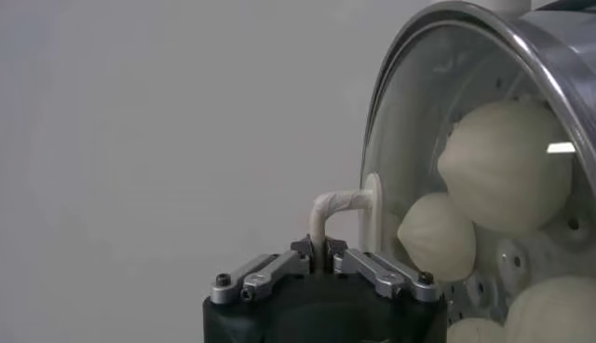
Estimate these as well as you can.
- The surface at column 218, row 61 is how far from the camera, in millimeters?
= 506
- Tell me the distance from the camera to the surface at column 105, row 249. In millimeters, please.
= 506
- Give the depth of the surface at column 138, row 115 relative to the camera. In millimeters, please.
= 501
